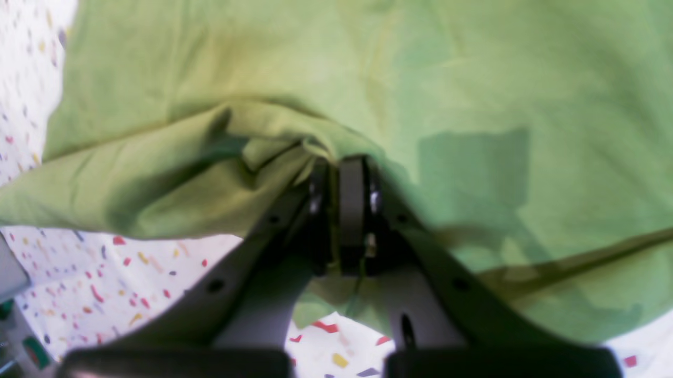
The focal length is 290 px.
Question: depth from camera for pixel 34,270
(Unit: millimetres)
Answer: 330

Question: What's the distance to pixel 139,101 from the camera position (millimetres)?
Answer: 165

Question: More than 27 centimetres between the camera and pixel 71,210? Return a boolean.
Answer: False

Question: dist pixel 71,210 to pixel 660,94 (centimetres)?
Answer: 29.2

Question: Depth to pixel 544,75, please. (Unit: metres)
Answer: 0.102

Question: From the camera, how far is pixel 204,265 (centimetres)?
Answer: 20.8

